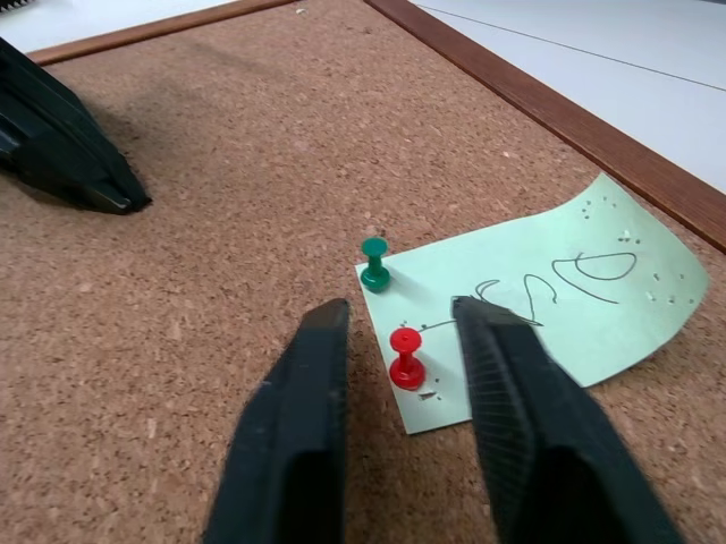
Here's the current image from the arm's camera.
Calculate the distance from the red pushpin seen at (405, 356) to pixel (455, 466). Report lengths in m. Format: JSON
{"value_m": 0.025}
In this image, which is closer: pixel (287, 77) or the red pushpin seen at (405, 356)? Format: JSON
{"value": "red pushpin seen at (405, 356)"}
Which is nearer to us in this shot, pixel (496, 334) or pixel (200, 84)? Format: JSON
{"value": "pixel (496, 334)"}
How far away from the viewer does pixel (32, 509) sit? Report lengths in m. Format: JSON
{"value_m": 0.092}
Pixel (596, 368) vs pixel (472, 197): is the first one farther from the camera? Format: JSON
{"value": false}
Please compute the straight-line distance between pixel (596, 368) and pixel (496, 334). Report lengths in m. Format: JSON
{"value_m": 0.043}
distance camera pixel (455, 466)
Report lengths in m. Format: JSON
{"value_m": 0.093}
